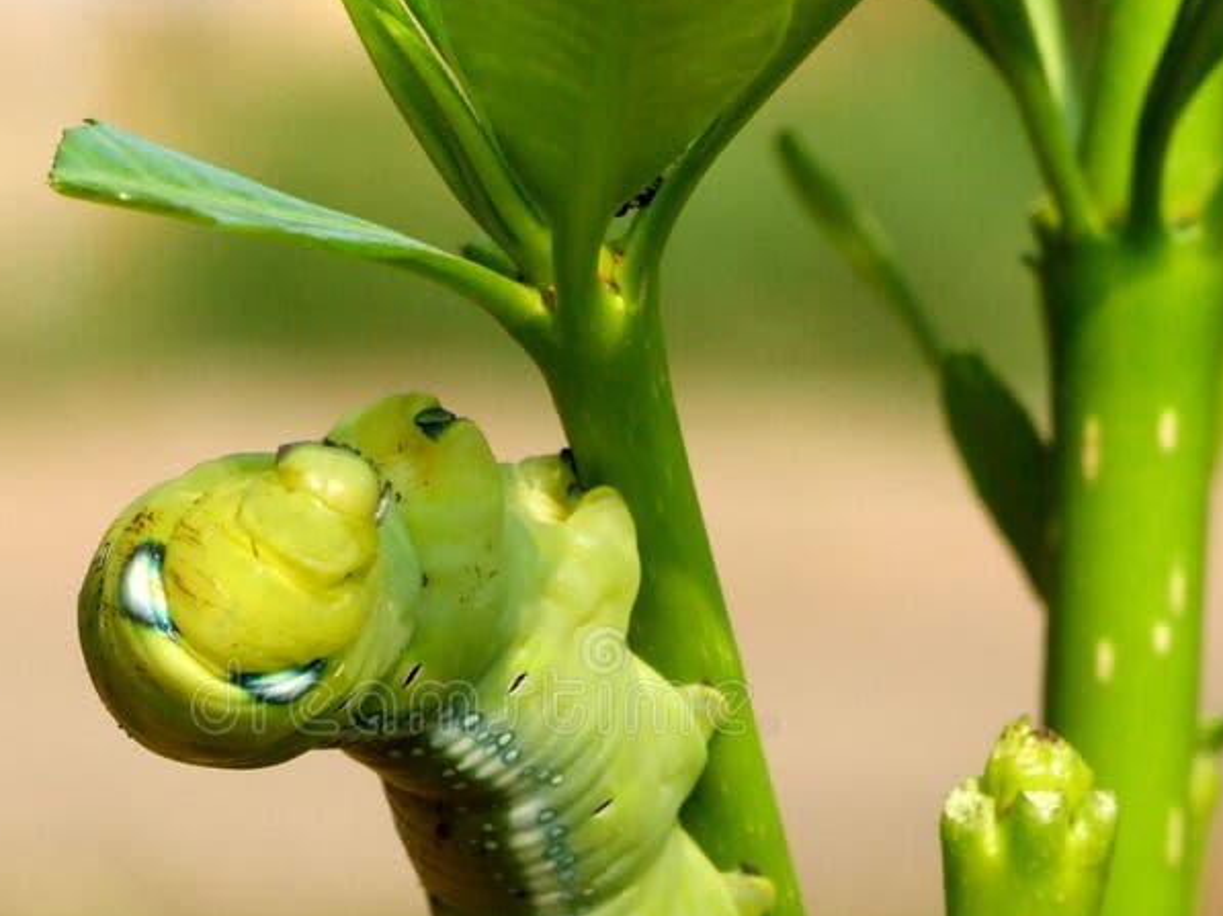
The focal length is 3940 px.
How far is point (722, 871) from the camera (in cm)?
23.5
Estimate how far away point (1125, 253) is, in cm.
25.3
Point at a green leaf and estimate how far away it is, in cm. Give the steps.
Position in the image: (257, 212)
Edge pixels: (60, 150), (531, 298)
Apparent size = √((531 - 60)² + (298 - 150)²) = 494 px
True size ≈ 2.6 cm
Distance = focal length × true size / apparent size = 3940 × 2.6 / 494 = 20.7 cm
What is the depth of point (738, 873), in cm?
23.3
